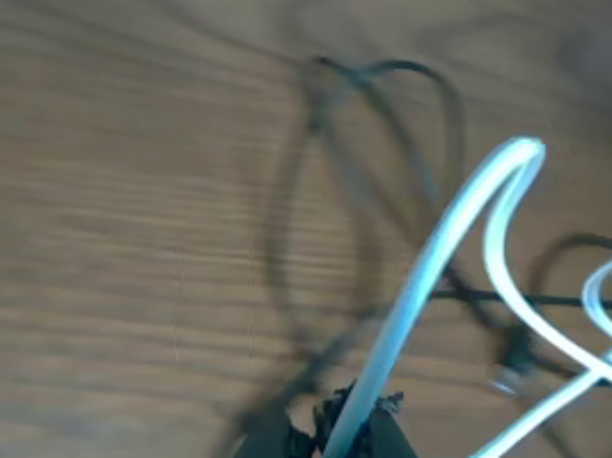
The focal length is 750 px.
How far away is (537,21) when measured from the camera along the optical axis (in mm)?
570

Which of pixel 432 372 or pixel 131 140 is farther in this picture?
pixel 432 372

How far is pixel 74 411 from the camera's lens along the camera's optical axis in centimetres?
36.1

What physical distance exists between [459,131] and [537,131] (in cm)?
7.5

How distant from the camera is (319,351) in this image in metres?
0.426

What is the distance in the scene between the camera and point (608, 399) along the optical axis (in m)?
0.519

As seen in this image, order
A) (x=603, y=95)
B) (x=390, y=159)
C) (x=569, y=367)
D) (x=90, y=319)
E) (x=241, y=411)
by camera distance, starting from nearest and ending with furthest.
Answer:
1. (x=90, y=319)
2. (x=241, y=411)
3. (x=390, y=159)
4. (x=569, y=367)
5. (x=603, y=95)

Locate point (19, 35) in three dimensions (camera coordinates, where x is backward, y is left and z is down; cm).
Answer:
(-38.6, 14.9, -10.1)

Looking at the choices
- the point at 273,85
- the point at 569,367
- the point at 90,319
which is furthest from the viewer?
the point at 569,367

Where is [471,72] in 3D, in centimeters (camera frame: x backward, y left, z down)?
(-52.6, -11.8, -11.3)

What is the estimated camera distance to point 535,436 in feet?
1.585

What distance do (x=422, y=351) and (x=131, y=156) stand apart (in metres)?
0.208

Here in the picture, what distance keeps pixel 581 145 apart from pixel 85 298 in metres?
0.383

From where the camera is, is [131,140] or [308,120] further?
[308,120]

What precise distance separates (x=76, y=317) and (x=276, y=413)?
0.386 feet

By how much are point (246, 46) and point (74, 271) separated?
0.168 metres

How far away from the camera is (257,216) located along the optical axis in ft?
1.398

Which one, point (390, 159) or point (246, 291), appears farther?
point (390, 159)

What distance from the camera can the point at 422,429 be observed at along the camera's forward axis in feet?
1.466

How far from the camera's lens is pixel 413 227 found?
47.4 centimetres

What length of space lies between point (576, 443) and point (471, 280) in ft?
0.433

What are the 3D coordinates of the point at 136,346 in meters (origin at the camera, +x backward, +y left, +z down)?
(-0.381, 0.085, 0.059)

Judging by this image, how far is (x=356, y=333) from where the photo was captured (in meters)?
0.439
